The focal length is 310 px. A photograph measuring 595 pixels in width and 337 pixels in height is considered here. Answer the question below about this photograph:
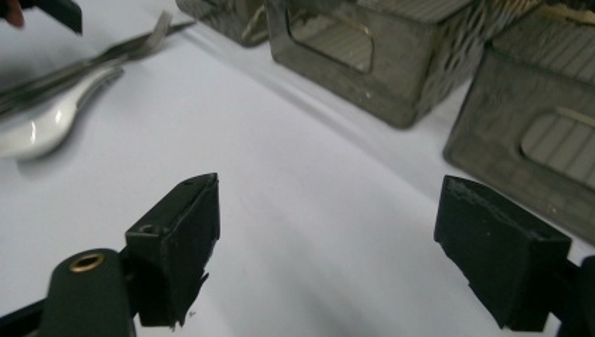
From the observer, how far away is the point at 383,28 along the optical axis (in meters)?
0.18

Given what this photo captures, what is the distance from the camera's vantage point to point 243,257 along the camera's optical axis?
0.540 ft

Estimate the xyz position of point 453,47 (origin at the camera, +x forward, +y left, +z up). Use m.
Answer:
(0.190, -0.098, 0.076)

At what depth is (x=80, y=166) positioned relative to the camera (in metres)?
0.22

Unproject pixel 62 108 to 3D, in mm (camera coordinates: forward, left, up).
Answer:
(242, 188, 48)

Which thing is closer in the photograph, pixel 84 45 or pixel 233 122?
pixel 233 122

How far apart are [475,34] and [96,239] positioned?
27.2cm

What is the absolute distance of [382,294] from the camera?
147 millimetres

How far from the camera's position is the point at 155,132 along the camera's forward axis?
0.23 metres

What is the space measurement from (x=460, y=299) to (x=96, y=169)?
0.24m

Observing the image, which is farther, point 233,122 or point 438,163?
point 233,122

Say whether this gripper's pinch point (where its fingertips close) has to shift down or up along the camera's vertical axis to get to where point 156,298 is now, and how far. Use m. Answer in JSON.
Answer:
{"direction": "down", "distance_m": 0.022}

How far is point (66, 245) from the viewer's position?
6.98 inches

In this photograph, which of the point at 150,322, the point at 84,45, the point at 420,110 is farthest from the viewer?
the point at 84,45

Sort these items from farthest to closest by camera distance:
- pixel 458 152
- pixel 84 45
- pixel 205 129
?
pixel 84 45
pixel 205 129
pixel 458 152

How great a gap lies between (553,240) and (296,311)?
0.367 feet

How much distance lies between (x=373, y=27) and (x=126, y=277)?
179 millimetres

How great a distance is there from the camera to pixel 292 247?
0.17 metres

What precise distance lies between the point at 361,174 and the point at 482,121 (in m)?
0.07

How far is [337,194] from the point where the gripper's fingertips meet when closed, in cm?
7.6

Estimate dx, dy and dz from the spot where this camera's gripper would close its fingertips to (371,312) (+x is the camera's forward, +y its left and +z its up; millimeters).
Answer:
(30, -26, -61)

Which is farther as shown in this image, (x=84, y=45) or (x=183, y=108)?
(x=84, y=45)

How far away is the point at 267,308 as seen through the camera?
0.482ft

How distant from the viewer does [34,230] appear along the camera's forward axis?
185mm

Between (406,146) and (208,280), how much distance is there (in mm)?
149

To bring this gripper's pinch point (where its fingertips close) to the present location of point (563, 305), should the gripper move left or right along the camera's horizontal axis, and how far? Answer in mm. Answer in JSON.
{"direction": "right", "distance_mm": 46}

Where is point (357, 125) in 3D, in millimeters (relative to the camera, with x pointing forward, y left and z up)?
(223, -44, 31)
